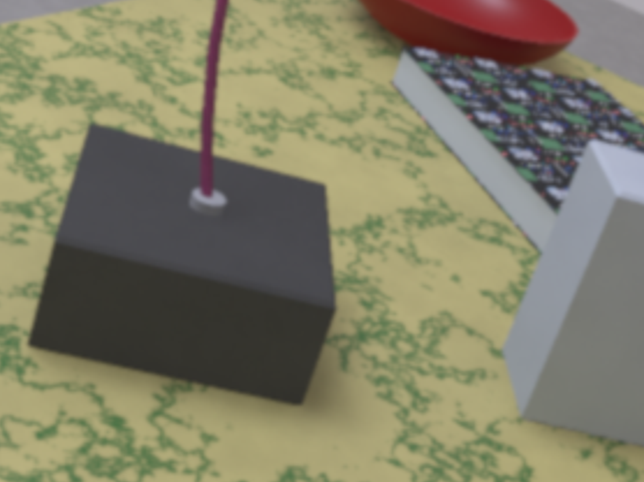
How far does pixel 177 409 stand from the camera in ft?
1.81

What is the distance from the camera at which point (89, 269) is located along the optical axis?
542mm

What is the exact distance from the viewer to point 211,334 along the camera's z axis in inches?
21.97

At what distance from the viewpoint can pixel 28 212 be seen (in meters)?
0.65

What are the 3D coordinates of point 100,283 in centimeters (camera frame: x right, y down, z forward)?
(-8.5, 1.6, 54.5)

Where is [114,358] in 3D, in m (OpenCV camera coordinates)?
(-0.082, 0.046, 0.561)

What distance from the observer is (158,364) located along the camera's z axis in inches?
22.19

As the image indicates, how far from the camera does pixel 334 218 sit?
74.6 cm

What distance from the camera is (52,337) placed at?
0.56 m

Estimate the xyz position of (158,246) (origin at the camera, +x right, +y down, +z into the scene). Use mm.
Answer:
(-64, 2, 552)

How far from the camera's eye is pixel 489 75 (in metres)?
0.96

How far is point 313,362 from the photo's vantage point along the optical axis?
566 mm

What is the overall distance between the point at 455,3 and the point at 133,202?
627 mm
